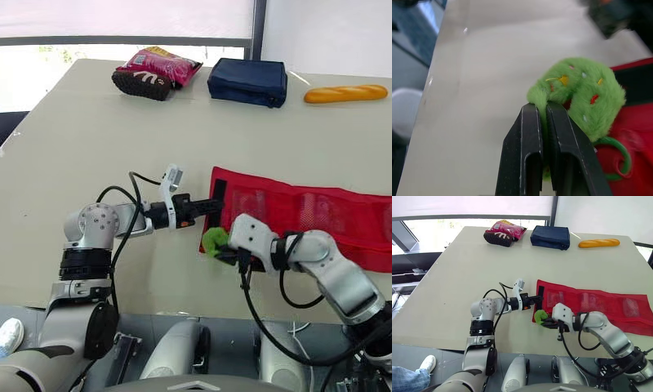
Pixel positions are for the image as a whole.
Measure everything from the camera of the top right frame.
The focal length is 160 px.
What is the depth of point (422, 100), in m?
0.13
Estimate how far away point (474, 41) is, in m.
0.17
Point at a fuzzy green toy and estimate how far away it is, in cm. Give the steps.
Position in the image: (584, 96)
Edge pixels: (527, 94), (624, 103)
Apparent size = sqrt((624 - 527)**2 + (103 - 94)**2) = 97 px
Actual size ~ 5.1 cm
Distance from the camera = focal length * actual size / apparent size = 160 * 5.1 / 97 = 8.4 cm
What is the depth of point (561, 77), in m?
0.09
